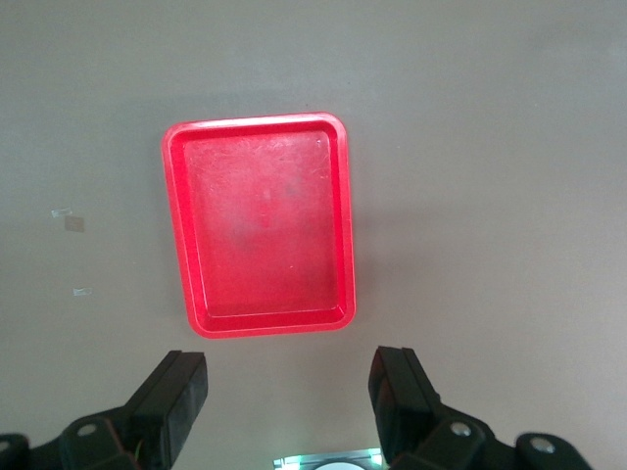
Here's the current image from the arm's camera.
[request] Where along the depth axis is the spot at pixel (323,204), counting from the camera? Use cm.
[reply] Approx. 58.3 cm.
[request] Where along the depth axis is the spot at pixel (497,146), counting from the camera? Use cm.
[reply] Approx. 56.9 cm.
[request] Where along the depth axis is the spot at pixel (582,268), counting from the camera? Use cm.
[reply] Approx. 61.6 cm.
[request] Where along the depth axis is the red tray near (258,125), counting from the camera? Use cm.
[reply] Approx. 53.8 cm.
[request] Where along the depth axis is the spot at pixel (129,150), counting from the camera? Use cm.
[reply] Approx. 56.3 cm.
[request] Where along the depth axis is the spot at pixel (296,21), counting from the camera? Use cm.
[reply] Approx. 52.6 cm.
